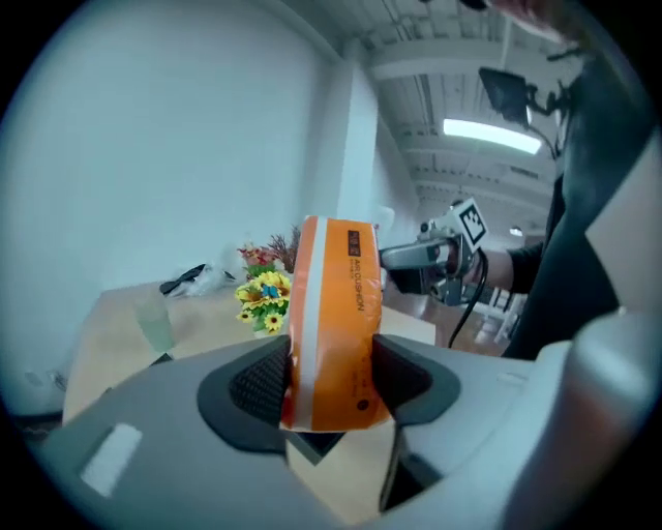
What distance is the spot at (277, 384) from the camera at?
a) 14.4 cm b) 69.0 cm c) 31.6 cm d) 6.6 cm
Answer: d
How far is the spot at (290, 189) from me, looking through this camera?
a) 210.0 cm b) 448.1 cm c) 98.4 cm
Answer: c
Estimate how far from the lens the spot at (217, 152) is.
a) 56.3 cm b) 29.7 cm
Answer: a
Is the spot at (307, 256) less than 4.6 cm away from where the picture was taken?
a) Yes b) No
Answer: b
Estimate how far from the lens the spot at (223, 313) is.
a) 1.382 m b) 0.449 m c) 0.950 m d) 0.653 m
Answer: b
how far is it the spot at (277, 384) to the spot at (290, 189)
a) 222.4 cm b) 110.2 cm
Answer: b
